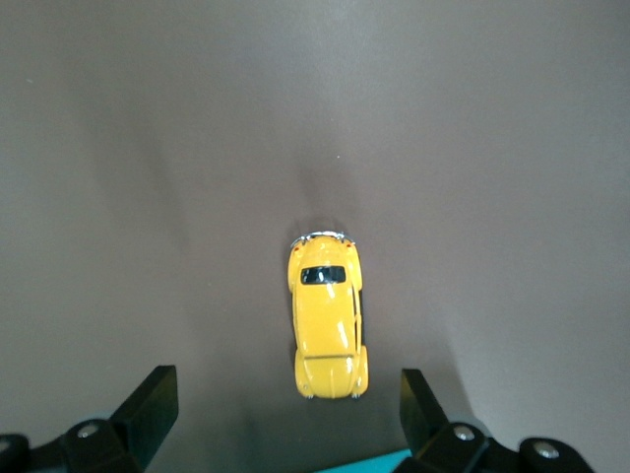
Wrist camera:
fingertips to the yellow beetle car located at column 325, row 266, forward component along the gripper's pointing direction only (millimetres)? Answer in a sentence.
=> Measured along the approach axis, the fingertips are short of the yellow beetle car located at column 325, row 266 by 69 mm.
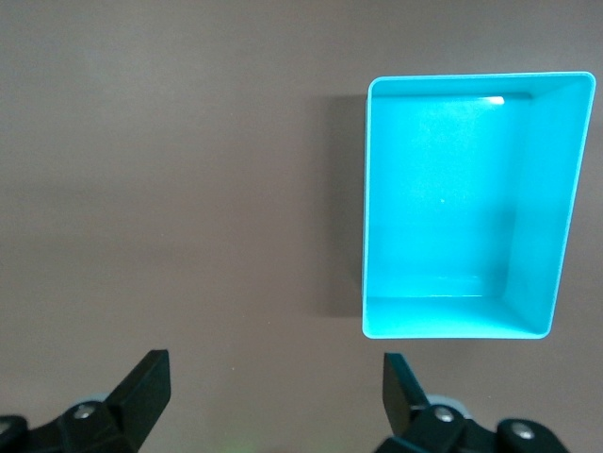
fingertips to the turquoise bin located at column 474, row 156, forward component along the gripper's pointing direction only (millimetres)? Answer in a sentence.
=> Measured along the approach axis, the fingertips are short of the turquoise bin located at column 474, row 156 by 354 mm.
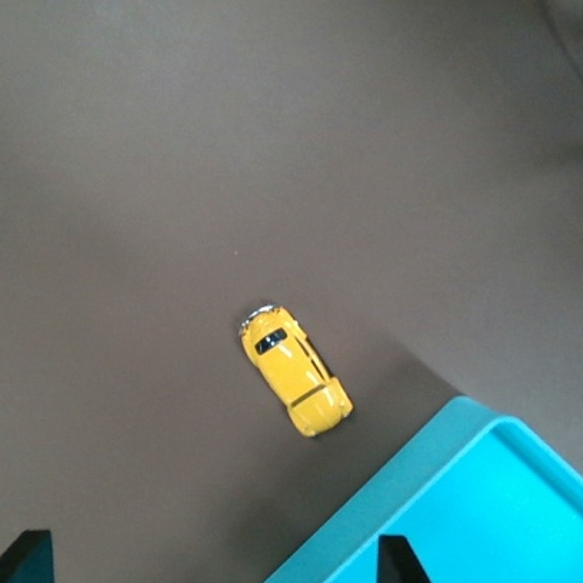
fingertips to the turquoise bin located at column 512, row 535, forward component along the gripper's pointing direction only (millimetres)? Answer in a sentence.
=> Measured along the approach axis, the fingertips are short of the turquoise bin located at column 512, row 535 by 274 mm.
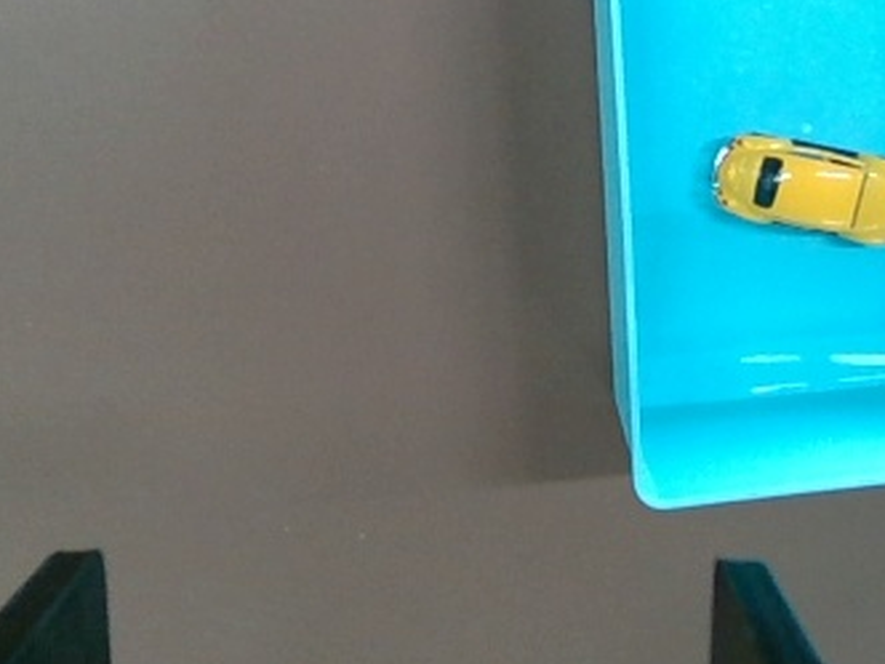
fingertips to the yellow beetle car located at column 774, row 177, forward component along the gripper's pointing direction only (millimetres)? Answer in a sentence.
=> Measured along the approach axis, the fingertips are short of the yellow beetle car located at column 774, row 177 by 369 mm.
